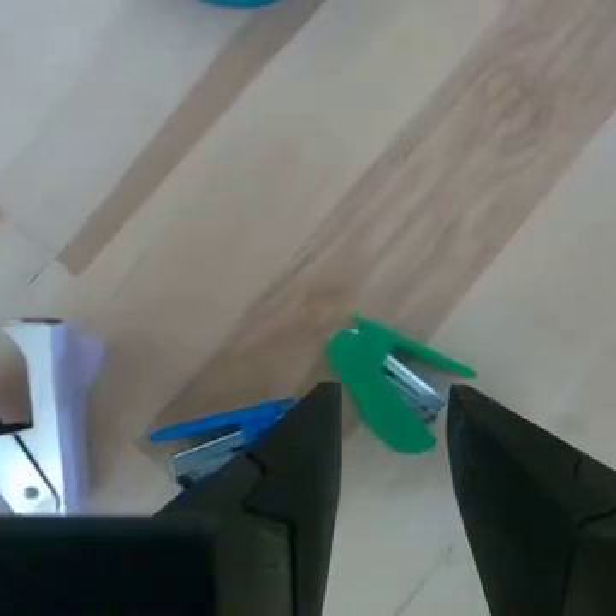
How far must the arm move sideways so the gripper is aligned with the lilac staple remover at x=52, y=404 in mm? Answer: left: 84mm
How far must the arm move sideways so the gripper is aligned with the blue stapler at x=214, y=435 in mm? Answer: left: 47mm
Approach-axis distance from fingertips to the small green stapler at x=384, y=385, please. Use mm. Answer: around 43mm
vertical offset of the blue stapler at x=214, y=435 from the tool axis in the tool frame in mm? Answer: down: 33mm
